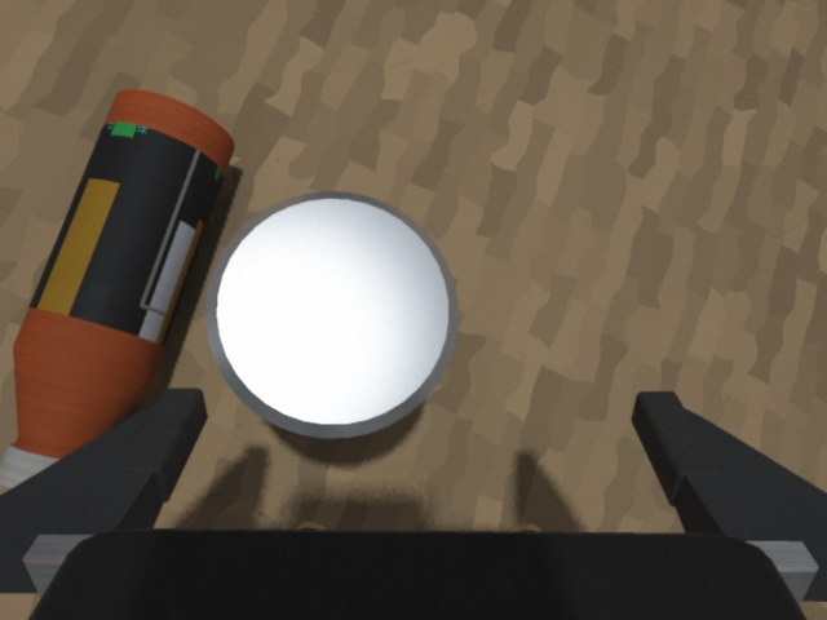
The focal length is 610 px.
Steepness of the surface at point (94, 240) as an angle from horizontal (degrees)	8
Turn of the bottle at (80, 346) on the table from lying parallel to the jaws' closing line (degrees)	76
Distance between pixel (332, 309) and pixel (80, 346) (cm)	10.6
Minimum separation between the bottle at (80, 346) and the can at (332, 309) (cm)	2.7
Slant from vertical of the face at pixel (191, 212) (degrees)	29
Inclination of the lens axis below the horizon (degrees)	76
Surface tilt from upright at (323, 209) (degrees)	90
